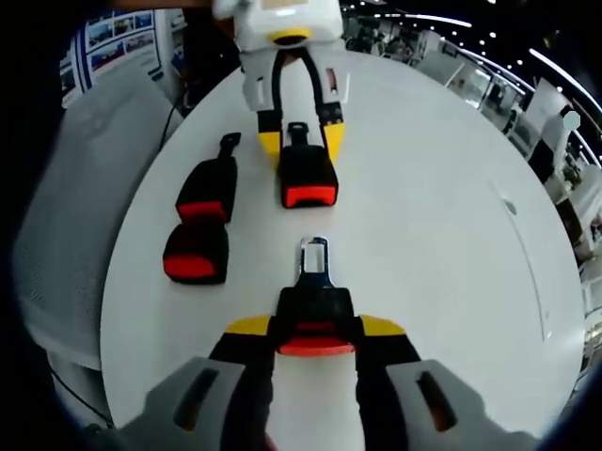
I'd like the distance from the camera to the spot at pixel [255, 70]. I need it in millimetres.
Answer:
around 132 millimeters
How far back from the lens is the spot at pixel [245, 192]? I need it in millimetres.
Answer:
around 194 millimeters
How much more depth does the spot at pixel [308, 105] have than the spot at pixel [426, 364]? I need it in millimetres.
Answer:
around 258 millimeters
Hey, which is nearer the camera, the spot at pixel [448, 89] or the spot at pixel [167, 369]?
Answer:
the spot at pixel [167, 369]
